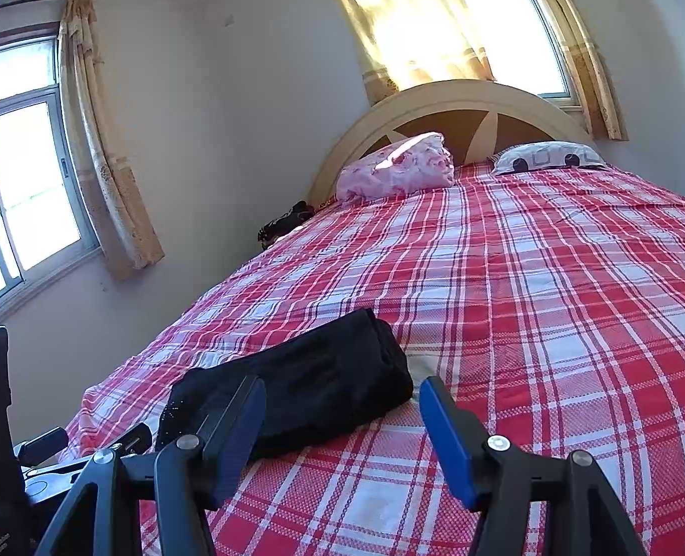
- Give the 3D distance separating the spot at (327, 381) and point (192, 205). Give it in m. Digits only.
= 1.77
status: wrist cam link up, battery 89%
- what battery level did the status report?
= The battery is at 89%.
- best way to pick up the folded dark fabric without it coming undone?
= Pinch all layers together, lift slowly.
- How far is point (555, 137) from where the picture was taken? Give it in m. Digits only.
= 1.32
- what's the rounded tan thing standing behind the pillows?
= That's the bed's headboard.
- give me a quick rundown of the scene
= It's a bedroom with a bed under a plaid cover, with two pillows by the headboard and a folded black cloth lying nearer the camera. Light comes in through two curtained windows, and the gripper's fingers with blue pads show at the bottom.
